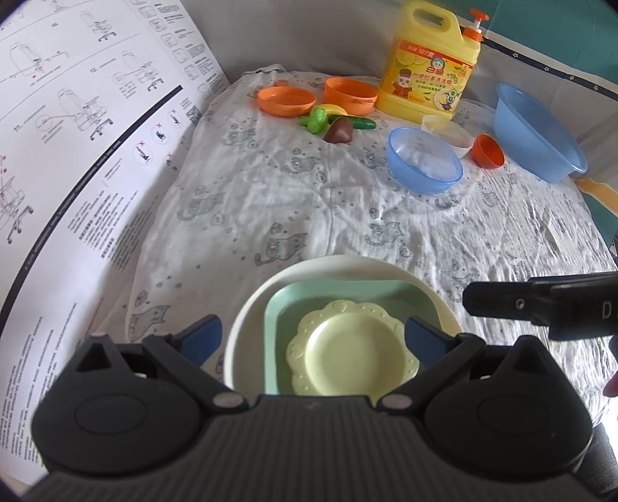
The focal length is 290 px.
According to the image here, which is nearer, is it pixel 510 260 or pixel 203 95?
pixel 510 260

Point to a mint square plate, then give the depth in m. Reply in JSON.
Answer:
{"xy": [309, 305], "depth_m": 0.221}

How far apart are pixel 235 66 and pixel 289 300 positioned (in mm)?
577

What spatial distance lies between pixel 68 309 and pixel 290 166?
29.2cm

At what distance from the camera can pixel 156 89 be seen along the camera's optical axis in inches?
13.12

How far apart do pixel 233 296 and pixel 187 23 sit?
585 millimetres

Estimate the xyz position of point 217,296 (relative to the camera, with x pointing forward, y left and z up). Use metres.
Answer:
(0.229, 0.078, -0.040)

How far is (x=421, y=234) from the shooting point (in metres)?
0.294

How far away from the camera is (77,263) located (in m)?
0.210

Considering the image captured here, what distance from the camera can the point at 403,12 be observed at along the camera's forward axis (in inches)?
12.71

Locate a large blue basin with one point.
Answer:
(537, 131)

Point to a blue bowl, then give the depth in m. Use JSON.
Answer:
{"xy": [425, 160], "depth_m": 0.382}

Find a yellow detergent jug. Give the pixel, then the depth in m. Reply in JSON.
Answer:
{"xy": [429, 62], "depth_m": 0.367}

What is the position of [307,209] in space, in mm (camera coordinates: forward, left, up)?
(292, 4, 40)

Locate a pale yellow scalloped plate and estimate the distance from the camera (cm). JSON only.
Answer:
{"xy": [352, 355], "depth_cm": 20.1}

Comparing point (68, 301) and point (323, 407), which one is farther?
point (68, 301)

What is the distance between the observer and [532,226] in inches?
13.86

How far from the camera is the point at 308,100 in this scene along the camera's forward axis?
0.415 meters

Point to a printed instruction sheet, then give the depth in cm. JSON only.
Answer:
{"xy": [77, 155], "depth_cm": 21.9}

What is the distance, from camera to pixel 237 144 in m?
0.351

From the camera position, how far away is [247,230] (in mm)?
270

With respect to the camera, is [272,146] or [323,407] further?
[272,146]

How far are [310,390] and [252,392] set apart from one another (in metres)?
0.039
